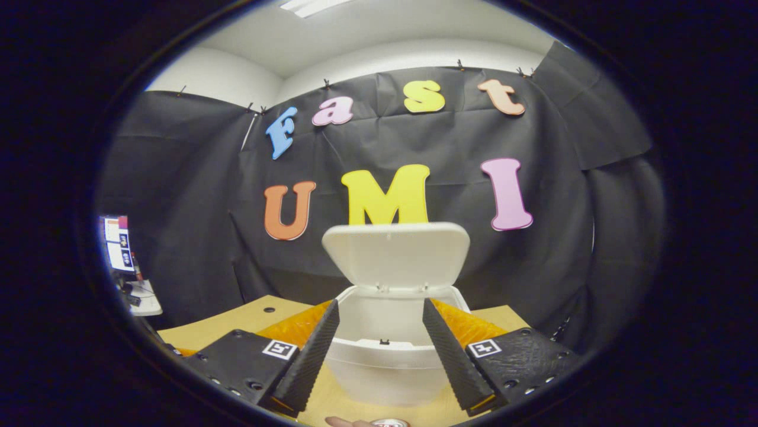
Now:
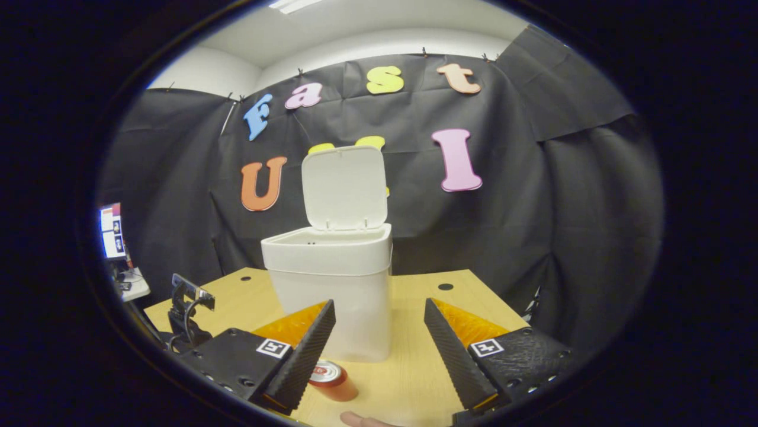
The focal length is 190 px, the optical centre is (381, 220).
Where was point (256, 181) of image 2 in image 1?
[281, 207]
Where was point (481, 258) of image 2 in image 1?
[520, 294]
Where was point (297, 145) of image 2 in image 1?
[328, 168]
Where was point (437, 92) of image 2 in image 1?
[482, 113]
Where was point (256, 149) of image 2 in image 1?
[280, 169]
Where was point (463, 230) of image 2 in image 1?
[509, 269]
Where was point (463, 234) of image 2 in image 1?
[508, 274]
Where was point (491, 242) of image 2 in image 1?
[533, 280]
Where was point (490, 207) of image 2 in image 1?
[535, 245]
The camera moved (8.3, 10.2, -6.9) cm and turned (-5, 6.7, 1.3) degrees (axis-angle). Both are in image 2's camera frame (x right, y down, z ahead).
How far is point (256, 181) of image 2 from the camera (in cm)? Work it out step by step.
Match in image 1: (281, 207)
Lens distortion: too large to triangulate
Estimated depth ~ 82.0 cm
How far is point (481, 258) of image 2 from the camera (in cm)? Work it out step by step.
Match in image 1: (520, 294)
Lens distortion: too large to triangulate
Estimated depth ~ 70.6 cm
